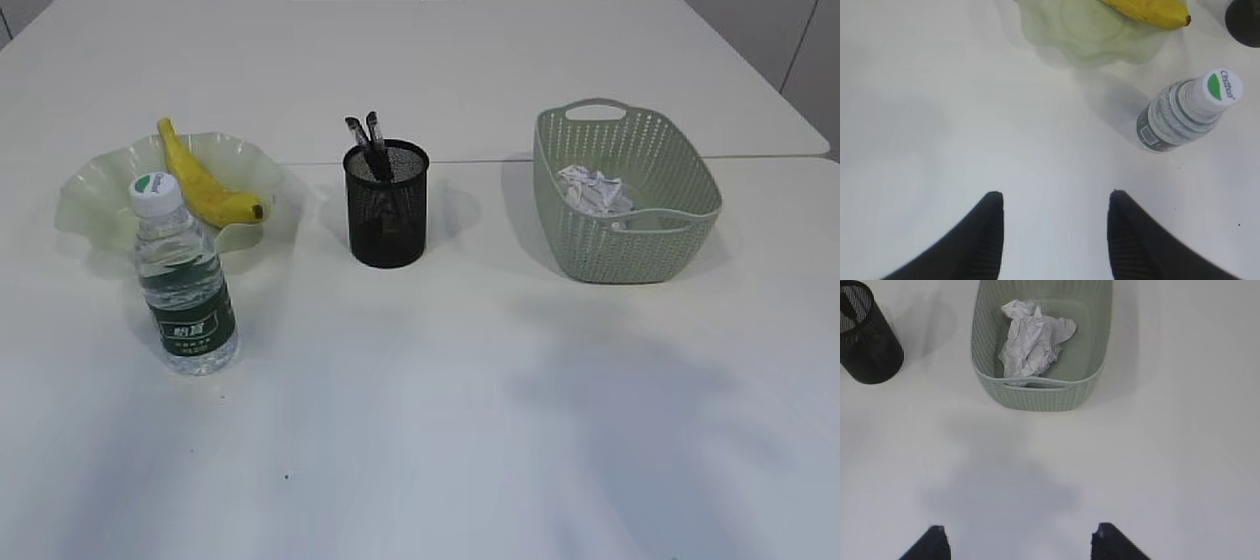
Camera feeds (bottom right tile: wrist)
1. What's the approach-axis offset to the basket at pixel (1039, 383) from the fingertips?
The forward distance from the fingertips along the gripper's pointing direction to the basket at pixel (1039, 383) is 33.5 centimetres.
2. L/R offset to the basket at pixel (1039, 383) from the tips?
The arm's lateral step to align the jaws with the basket at pixel (1039, 383) is 3.1 centimetres right.
